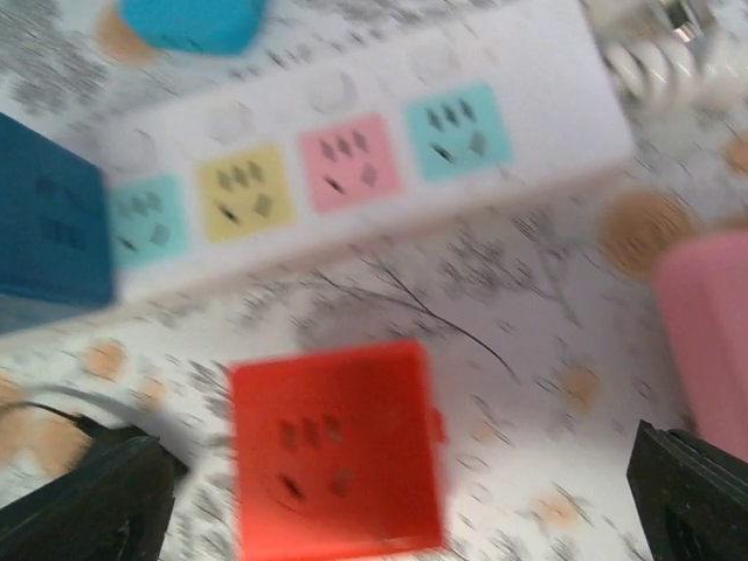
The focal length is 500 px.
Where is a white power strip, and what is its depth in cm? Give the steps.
Location: (462, 119)
Endpoints: (112, 215), (608, 79)
Apparent size = sqrt((608 - 112)^2 + (215 - 79)^2) = 514 px
Physical size ≈ 19.6 cm
Distance = focal length * physical size / apparent size = 500 * 19.6 / 514 = 19.1 cm
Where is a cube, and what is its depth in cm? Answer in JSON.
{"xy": [7, 260], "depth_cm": 14.4}
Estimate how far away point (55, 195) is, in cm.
16.9
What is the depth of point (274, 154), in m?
0.19
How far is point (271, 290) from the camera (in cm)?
21.4
